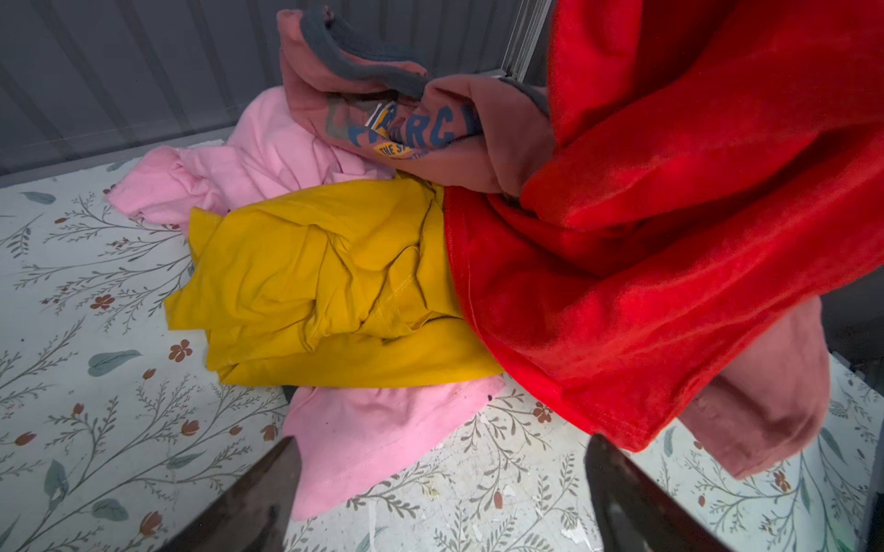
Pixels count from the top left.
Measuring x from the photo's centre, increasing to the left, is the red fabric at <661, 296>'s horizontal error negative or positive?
Negative

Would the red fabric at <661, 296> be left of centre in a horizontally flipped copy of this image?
Yes

